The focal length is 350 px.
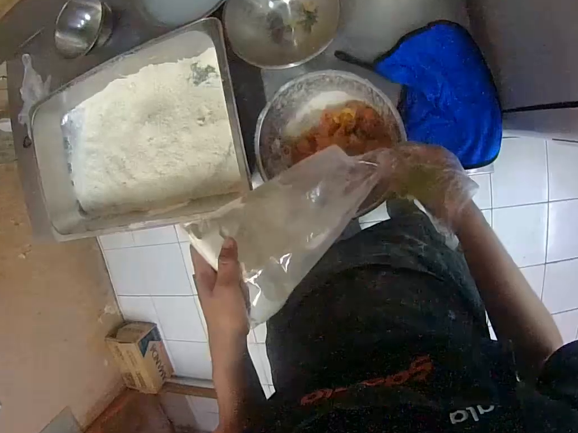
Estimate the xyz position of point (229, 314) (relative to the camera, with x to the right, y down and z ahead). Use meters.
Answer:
(-0.071, 0.116, 0.394)

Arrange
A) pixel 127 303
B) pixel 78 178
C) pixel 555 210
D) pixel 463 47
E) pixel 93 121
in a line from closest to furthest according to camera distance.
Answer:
pixel 463 47, pixel 93 121, pixel 78 178, pixel 555 210, pixel 127 303

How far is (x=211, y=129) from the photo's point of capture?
0.622 meters

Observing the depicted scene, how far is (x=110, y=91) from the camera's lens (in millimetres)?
640

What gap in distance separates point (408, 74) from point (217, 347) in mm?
501

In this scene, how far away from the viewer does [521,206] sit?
1.310 meters

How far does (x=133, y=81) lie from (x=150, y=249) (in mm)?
1433

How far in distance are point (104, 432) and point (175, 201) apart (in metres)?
1.790

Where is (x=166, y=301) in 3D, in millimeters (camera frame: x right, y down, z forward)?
(-742, 506, 1944)

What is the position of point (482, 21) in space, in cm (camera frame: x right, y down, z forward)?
(34.0, -34.8, 46.7)

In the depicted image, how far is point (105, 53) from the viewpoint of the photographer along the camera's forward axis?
64.0 cm

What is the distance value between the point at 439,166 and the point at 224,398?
0.396 m

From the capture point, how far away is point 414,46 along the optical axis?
19.86 inches

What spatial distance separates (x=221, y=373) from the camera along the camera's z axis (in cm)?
39.6

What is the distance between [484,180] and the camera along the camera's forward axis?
1320 mm

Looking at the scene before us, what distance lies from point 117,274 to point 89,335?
1.403 ft

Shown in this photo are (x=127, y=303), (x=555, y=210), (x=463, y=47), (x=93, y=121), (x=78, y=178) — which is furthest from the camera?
(x=127, y=303)

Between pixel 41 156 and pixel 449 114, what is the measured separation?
34.50 inches

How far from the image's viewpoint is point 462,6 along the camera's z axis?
470 mm

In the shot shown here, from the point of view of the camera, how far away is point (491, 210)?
1344mm

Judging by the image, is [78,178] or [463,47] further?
[78,178]

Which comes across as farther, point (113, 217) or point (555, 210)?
point (555, 210)
